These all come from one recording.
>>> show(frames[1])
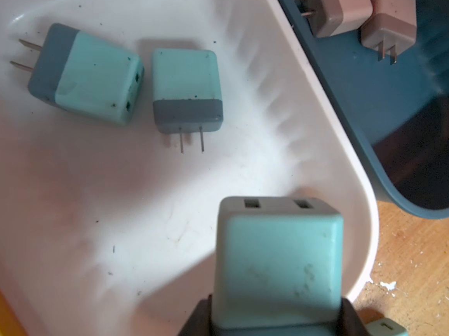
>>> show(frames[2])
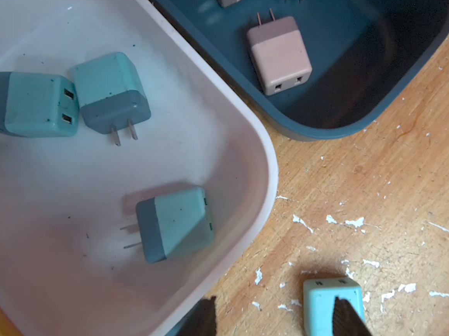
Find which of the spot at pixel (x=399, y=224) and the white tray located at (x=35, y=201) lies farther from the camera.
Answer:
the white tray located at (x=35, y=201)
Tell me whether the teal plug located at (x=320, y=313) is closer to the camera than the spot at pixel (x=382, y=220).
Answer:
yes
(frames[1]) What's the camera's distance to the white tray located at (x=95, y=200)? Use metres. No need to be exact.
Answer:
0.18 m
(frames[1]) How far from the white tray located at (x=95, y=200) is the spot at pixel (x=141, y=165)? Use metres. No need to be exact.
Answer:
0.03 m
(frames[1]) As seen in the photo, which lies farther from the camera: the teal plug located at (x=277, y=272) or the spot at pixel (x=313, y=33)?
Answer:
the spot at pixel (x=313, y=33)
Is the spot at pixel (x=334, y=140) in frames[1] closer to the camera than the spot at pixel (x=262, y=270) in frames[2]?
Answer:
yes
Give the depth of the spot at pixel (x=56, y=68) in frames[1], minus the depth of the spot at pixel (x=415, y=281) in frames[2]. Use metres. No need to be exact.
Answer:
-0.03 m
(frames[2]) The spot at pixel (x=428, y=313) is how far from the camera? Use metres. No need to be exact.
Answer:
0.19 m
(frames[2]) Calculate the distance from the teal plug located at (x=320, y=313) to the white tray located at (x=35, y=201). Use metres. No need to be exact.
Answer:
0.23 m
